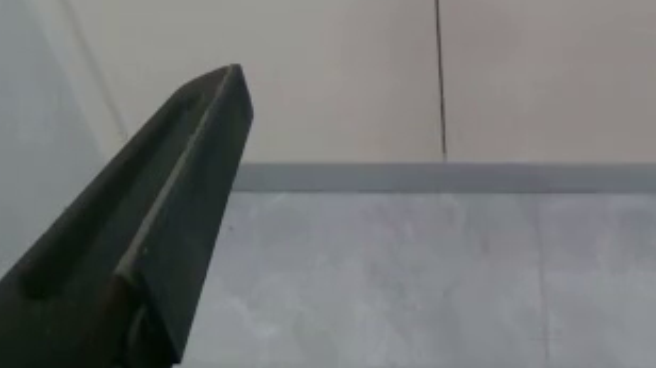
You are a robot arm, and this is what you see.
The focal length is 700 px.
- farther from camera (the spot at pixel column 305, row 213 vs the spot at pixel column 435, row 326): spot at pixel column 305, row 213
- depth of the spot at pixel column 644, row 364 (cm): 76
- camera depth of the spot at pixel column 627, row 107 (cm): 78
